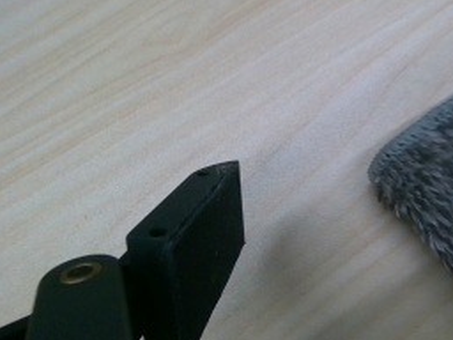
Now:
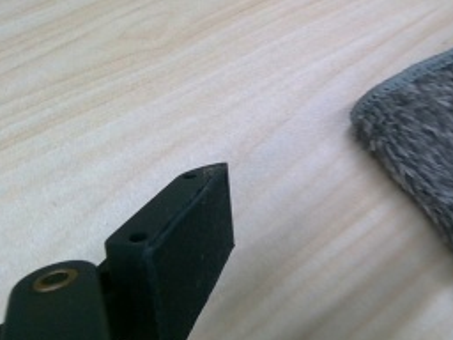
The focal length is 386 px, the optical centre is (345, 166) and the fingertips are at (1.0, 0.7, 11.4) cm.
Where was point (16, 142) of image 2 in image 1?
[55, 156]
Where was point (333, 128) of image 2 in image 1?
[357, 131]
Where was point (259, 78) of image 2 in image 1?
[279, 78]
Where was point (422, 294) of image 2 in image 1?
[434, 324]
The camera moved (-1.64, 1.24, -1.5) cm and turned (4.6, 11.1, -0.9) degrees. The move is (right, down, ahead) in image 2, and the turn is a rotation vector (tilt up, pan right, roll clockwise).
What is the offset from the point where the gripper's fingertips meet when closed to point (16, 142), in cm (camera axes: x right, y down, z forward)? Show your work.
In image 1: (55, 156)
Lens distortion: small
With the camera's turn undone = (55, 156) rotated by (-4.6, -11.1, 0.9) degrees = (-84, 182)
Parallax in x = -84 − 16 = -100 px
Pixels from centre = -84 − 345 = -429 px
Depth = (focal length × move right − pixels from centre × move ahead) ÷ parallax = (386 × (-1.64) − (-429) × (-1.5)) ÷ (-100) = (-633.04 − 643.5) ÷ (-100) = -1276.54 ÷ (-100) = 12.8 cm
Right of the camera = (x − centre x) × depth ÷ focal length = (16 − 345) × 12.8 ÷ 386 = -10.9 cm
Down from the camera = (y − centre y) × depth ÷ focal length = (142 − 166) × 12.8 ÷ 386 = -0.8 cm
From the fingertips = (right, down, depth) − fingertips = (-10.9, -0.8, 12.8) − (1.0, 0.7, 11.4) = (-11.9, -1.5, 1.4) cm
Is that point where the fingertips would close? no
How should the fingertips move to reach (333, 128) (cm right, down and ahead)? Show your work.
In image 1: (357, 131)
Lens distortion: small
With the camera's turn undone = (357, 131) rotated by (-4.6, -11.1, 0.9) degrees = (282, 162)
Parallax in x = 282 − 333 = -51 px
Pixels from centre = 282 − 345 = -63 px
Depth = (focal length × move right − pixels from centre × move ahead) ÷ parallax = (386 × (-1.64) − (-63) × (-1.5)) ÷ (-51) = (-633.04 − 94.5) ÷ (-51) = -727.54 ÷ (-51) = 14.3 cm
Right of the camera = (x − centre x) × depth ÷ focal length = (333 − 345) × 14.3 ÷ 386 = -0.4 cm
Down from the camera = (y − centre y) × depth ÷ focal length = (128 − 166) × 14.3 ÷ 386 = -1.4 cm
From the fingertips = (right, down, depth) − fingertips = (-0.4, -1.4, 14.3) − (1.0, 0.7, 11.4) = (-1.4, -2.1, 2.9) cm
Is that point where the fingertips would close? no
